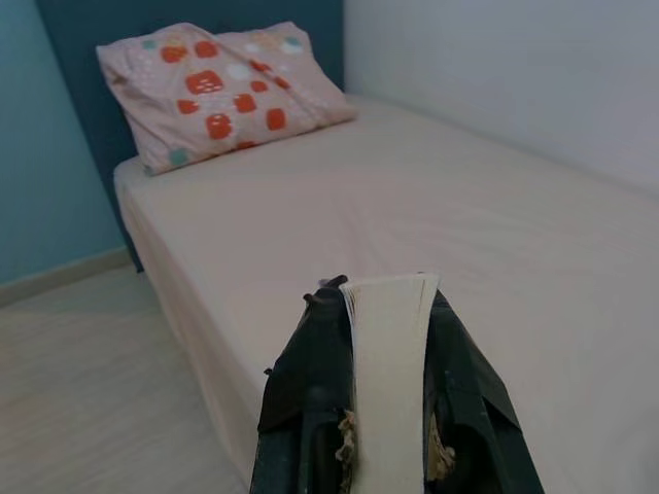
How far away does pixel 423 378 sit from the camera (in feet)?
0.246

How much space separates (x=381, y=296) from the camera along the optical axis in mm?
89

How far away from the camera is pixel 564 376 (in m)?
0.456

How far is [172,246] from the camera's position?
0.766 metres

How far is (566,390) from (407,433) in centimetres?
45.6

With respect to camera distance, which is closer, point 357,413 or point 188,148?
point 357,413

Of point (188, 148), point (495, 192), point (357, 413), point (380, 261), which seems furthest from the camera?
point (188, 148)

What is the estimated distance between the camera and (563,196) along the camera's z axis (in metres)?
0.803

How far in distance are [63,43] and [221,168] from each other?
19.34 inches

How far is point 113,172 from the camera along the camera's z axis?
120.6 centimetres

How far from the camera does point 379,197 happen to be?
0.828 meters

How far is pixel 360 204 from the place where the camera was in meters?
0.811

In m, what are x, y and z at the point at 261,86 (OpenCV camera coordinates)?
(-0.185, -0.408, 1.107)

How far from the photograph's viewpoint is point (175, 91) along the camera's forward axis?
1.030 meters

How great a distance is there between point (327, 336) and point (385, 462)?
2.3 centimetres

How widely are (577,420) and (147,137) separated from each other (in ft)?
3.355

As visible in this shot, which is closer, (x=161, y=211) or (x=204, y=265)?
(x=204, y=265)

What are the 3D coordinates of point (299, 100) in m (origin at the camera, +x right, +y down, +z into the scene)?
(-0.087, -0.382, 1.137)

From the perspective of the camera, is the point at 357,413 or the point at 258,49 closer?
the point at 357,413

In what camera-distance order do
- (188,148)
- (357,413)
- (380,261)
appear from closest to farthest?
(357,413)
(380,261)
(188,148)

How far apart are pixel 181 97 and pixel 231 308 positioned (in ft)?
2.189

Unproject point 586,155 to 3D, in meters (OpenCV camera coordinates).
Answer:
(0.545, -0.181, 0.889)

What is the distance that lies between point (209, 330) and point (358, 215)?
1.123 ft
